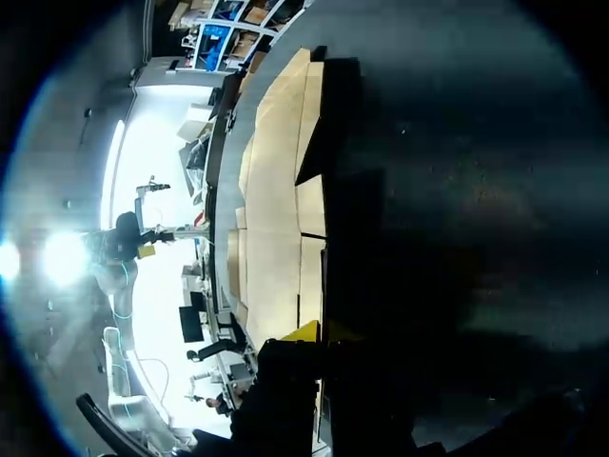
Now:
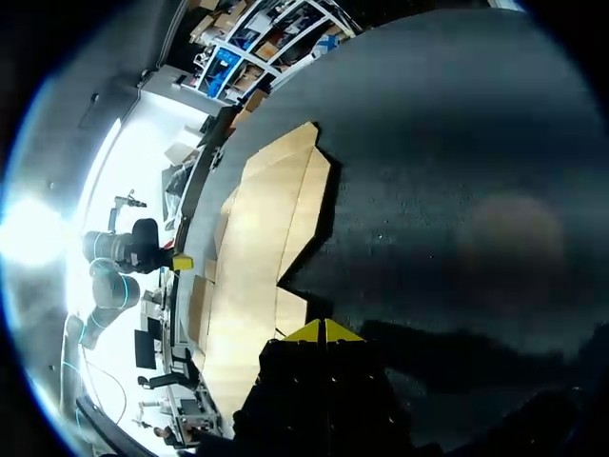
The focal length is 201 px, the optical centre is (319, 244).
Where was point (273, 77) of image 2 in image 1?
[271, 37]
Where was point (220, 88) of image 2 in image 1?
[217, 60]
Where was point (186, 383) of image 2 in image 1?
[234, 347]
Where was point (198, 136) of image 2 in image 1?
[207, 109]
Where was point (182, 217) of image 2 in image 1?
[208, 187]
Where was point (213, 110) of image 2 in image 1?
[217, 82]
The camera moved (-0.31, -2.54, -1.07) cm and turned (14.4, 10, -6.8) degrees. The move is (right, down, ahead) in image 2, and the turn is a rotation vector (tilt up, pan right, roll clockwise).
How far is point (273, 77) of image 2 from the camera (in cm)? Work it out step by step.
In image 1: (271, 37)
Lens distortion: too large to triangulate
Depth ≈ 205.0 cm
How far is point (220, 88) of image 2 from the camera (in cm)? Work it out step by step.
In image 1: (217, 60)
Lens distortion: too large to triangulate
Depth ≈ 216.4 cm
